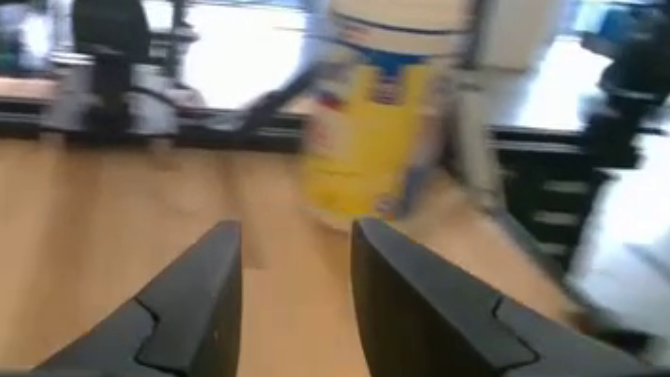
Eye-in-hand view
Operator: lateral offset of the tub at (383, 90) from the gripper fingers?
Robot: 9.2 cm right
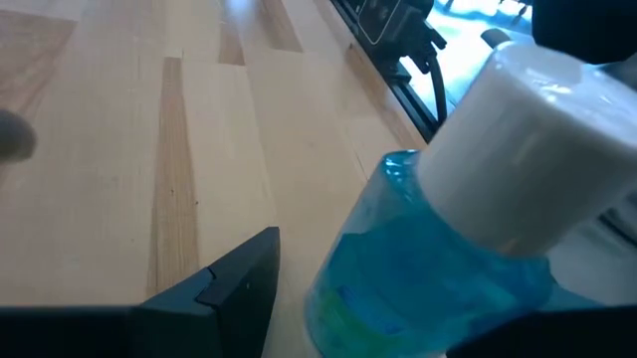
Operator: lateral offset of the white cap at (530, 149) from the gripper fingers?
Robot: 2.0 cm right
